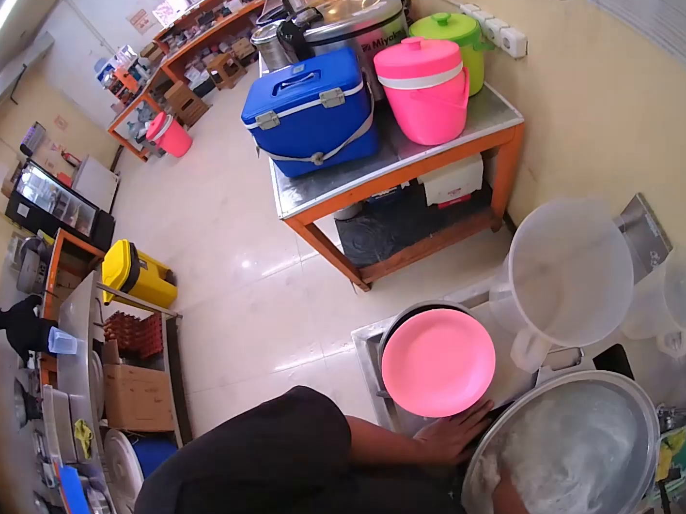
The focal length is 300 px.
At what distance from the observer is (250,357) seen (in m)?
1.721

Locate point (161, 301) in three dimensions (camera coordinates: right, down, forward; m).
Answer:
(-1.395, 0.329, 1.953)

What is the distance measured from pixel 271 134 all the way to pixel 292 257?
1.233 m

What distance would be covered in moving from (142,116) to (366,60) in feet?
17.302

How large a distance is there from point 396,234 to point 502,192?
1.991ft

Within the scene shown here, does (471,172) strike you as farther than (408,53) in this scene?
Yes

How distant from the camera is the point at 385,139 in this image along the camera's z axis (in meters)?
0.865

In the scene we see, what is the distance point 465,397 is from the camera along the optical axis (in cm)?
45.4

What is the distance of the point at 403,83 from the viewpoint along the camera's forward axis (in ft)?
1.991

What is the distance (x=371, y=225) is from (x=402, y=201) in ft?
0.683

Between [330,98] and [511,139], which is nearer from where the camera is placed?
[330,98]

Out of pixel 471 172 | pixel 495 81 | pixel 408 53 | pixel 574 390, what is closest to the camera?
pixel 574 390

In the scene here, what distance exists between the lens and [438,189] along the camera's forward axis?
129.1 centimetres

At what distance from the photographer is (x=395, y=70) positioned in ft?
1.992

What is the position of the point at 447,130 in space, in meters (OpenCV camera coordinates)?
(0.271, -0.339, 0.709)

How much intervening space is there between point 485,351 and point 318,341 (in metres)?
1.247

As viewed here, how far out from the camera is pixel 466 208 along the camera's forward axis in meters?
1.460

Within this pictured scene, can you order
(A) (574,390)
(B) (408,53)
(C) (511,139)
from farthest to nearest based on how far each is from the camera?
(C) (511,139)
(B) (408,53)
(A) (574,390)

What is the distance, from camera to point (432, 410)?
45.9 centimetres

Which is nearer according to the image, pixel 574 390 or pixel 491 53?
pixel 574 390

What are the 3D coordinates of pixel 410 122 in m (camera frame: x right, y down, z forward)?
(0.174, -0.360, 0.727)

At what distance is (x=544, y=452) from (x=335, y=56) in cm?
115.0

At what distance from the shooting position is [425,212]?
4.931 feet
